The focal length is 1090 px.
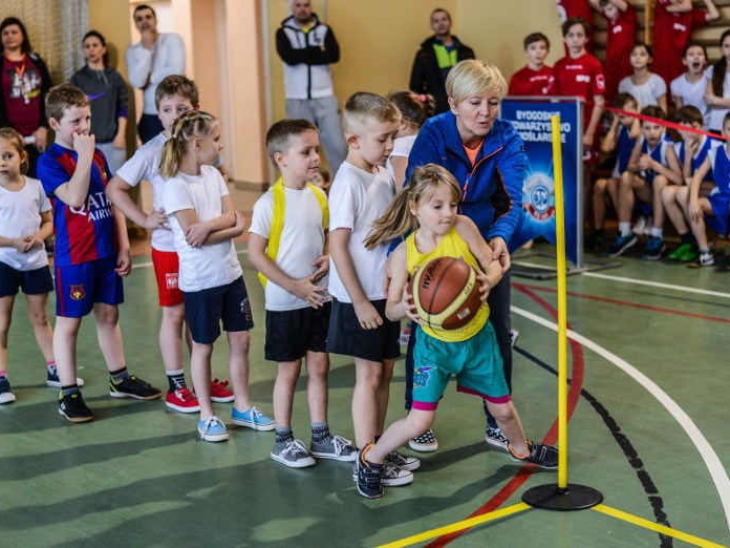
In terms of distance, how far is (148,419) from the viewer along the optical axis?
5737 mm

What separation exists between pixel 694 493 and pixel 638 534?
502 mm

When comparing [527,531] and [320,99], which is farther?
[320,99]

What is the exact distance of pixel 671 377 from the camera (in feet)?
20.1

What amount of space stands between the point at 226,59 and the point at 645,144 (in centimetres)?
763

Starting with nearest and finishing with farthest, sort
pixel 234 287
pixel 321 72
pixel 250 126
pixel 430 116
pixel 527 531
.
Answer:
pixel 527 531
pixel 234 287
pixel 430 116
pixel 321 72
pixel 250 126

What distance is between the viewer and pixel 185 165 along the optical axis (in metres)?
5.31

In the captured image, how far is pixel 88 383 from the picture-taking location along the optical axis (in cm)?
641

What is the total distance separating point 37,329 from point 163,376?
0.77 meters

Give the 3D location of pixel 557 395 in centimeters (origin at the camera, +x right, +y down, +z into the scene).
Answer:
(106, 66, 595)

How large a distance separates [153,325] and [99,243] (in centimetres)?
198

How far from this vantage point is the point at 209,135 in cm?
530

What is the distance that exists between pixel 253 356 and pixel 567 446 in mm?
2376

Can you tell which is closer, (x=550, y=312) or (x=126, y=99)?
(x=550, y=312)

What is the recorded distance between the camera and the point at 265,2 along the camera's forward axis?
13.2 meters

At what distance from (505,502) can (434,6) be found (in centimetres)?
1018

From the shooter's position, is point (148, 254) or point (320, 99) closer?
point (148, 254)

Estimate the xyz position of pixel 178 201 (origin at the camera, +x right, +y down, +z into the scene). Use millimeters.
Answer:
(-894, -350, 5237)

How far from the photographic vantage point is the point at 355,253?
15.2 feet

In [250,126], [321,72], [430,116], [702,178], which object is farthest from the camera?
[250,126]

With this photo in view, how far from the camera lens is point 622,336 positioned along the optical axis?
7053 mm

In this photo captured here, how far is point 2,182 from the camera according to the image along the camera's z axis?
6.07 meters

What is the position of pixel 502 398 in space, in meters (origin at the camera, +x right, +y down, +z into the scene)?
(0.57, 0.52, 4.51)
